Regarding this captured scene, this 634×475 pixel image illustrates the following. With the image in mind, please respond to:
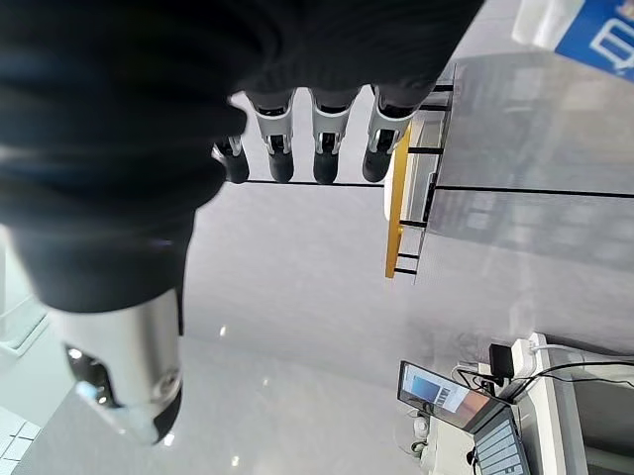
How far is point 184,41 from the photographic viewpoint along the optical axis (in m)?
0.06

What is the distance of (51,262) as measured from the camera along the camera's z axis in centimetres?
7.9

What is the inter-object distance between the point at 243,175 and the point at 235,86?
11.5cm

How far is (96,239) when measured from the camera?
2.46 inches

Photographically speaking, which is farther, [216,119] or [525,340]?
[525,340]

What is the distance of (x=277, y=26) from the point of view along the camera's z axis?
7.0 cm

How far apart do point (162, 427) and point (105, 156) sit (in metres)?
0.09

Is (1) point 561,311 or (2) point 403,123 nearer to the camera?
(2) point 403,123

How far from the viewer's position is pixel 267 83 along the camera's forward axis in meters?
0.09

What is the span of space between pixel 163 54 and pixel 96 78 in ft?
0.04

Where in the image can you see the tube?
(580, 29)

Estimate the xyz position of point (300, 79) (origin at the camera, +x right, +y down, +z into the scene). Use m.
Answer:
(-0.001, -0.051, 0.092)

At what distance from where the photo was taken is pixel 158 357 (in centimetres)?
9.1

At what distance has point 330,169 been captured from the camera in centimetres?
17.2

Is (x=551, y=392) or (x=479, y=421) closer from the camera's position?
(x=551, y=392)

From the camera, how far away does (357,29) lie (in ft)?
0.25

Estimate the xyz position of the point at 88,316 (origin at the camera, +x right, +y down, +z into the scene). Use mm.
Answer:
(-52, 16, 77)

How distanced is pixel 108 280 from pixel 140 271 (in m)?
0.01
